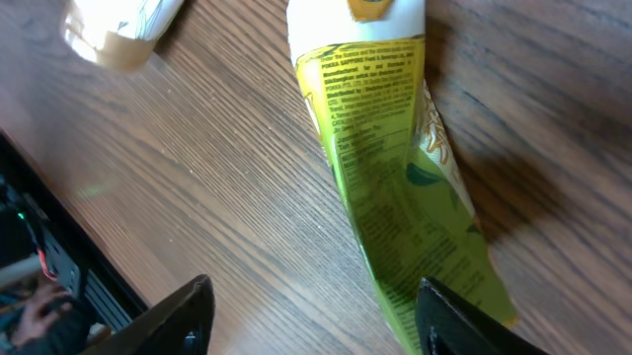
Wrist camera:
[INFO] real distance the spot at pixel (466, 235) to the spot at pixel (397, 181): 44 millimetres
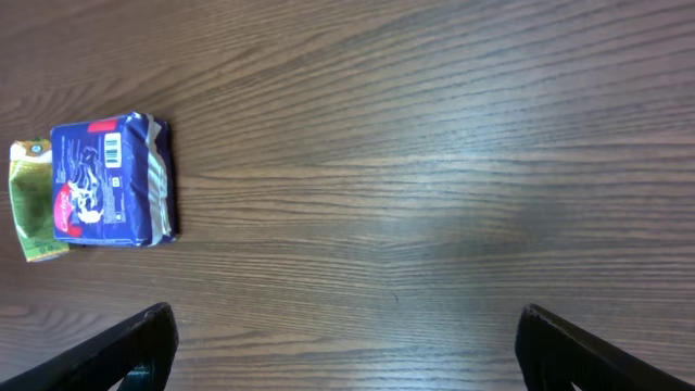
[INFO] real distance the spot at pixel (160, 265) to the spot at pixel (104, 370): 371 millimetres
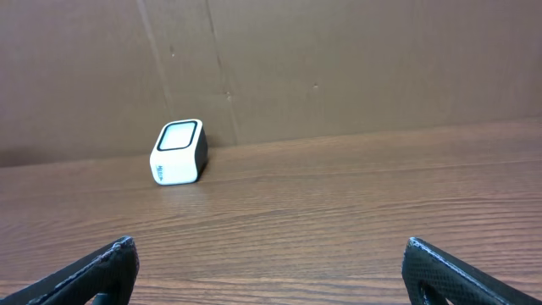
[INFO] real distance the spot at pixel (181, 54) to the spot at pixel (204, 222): 373 millimetres
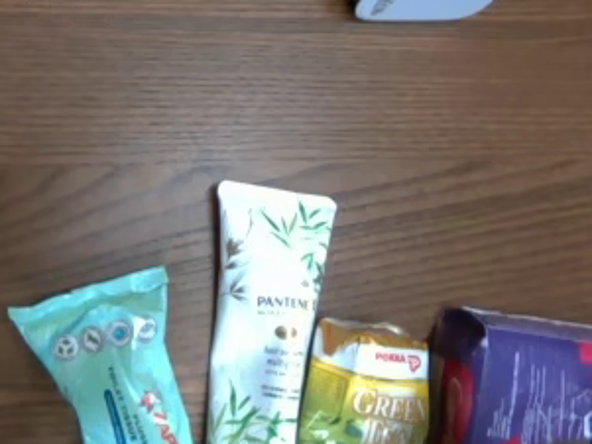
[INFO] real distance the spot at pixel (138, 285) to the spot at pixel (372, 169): 165 millimetres
